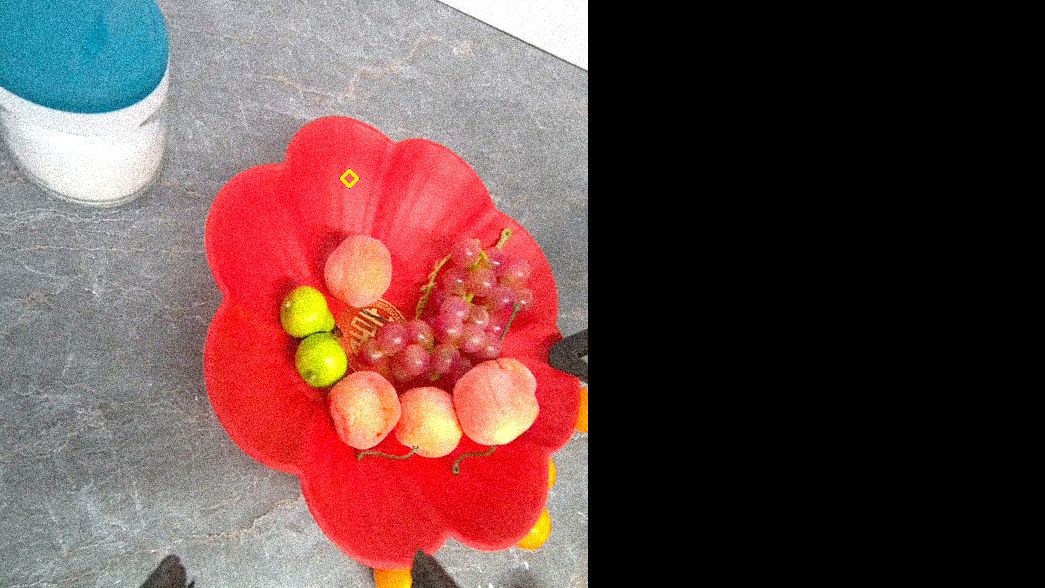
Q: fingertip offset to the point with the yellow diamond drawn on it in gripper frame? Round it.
Shift 1 inch right, 3 inches up and 9 inches forward.

